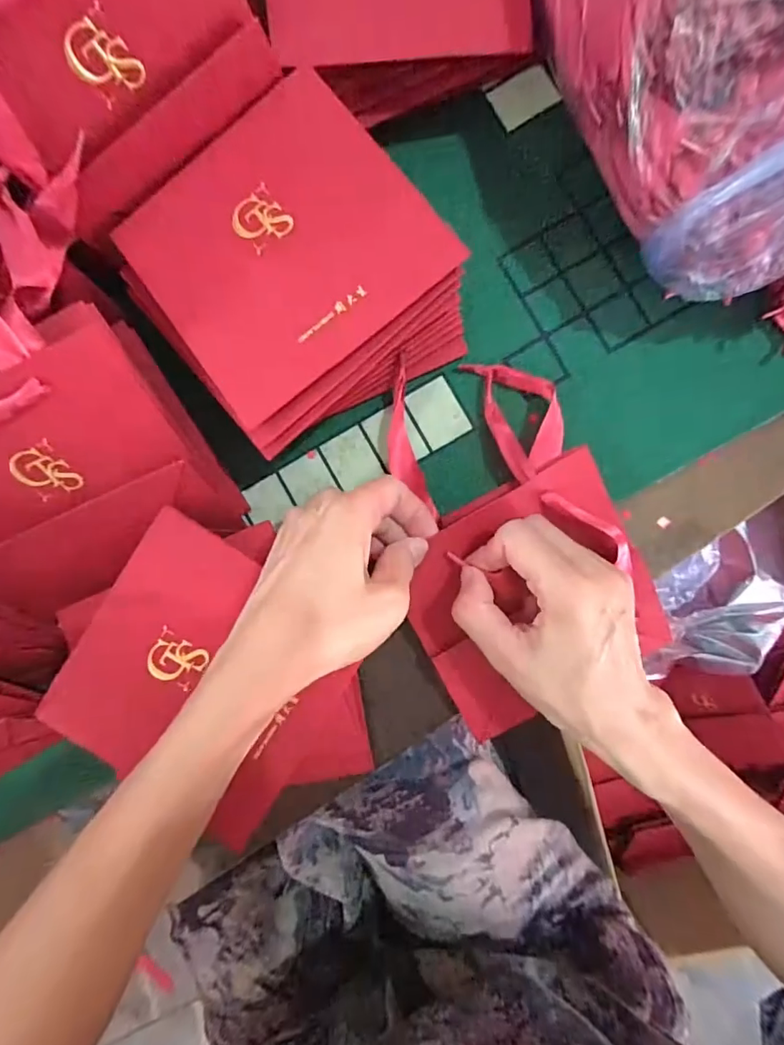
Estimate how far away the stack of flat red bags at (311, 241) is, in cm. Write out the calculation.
Endpoints: (238, 119), (447, 363)
Actual span ≈ 17.9 cm
Apparent span = sqrt((447 - 238)^2 + (363 - 119)^2) = 321 px
Focal length ≈ 500 px
Depth = focal length * actual span / apparent span = 500 * 17.9 / 321 = 27.9 cm
